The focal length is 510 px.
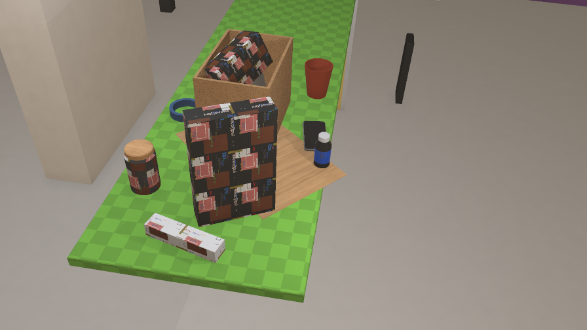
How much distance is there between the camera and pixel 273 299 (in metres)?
1.916

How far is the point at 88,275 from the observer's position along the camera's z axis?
196.6 centimetres

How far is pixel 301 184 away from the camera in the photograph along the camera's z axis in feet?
4.376

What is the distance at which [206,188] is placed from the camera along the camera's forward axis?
1.133m

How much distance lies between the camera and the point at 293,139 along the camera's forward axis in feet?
4.861

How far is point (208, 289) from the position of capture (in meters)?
1.938

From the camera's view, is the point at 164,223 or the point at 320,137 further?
the point at 320,137

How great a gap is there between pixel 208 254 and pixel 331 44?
1.125 meters

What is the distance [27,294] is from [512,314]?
1803 mm

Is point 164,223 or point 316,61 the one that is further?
point 316,61

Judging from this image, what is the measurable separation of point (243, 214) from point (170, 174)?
0.828ft

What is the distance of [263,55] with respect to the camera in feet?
4.683

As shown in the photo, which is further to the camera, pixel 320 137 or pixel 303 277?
pixel 320 137

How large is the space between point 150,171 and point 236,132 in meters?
0.296

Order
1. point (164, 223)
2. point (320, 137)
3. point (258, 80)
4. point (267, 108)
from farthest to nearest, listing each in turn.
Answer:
point (258, 80)
point (320, 137)
point (164, 223)
point (267, 108)

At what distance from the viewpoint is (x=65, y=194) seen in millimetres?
2301

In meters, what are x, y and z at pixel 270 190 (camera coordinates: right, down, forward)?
(-0.055, 0.060, 1.206)

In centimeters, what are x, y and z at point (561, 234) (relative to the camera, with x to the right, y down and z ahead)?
(117.1, 30.5, 223.8)

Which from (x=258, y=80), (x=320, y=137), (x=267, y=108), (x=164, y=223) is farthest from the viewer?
(x=258, y=80)

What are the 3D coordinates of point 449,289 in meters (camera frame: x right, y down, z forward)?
(0.607, 0.483, 1.987)

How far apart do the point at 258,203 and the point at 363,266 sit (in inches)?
38.07

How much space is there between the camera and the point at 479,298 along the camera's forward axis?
196.0cm

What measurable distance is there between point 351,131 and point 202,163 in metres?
1.764
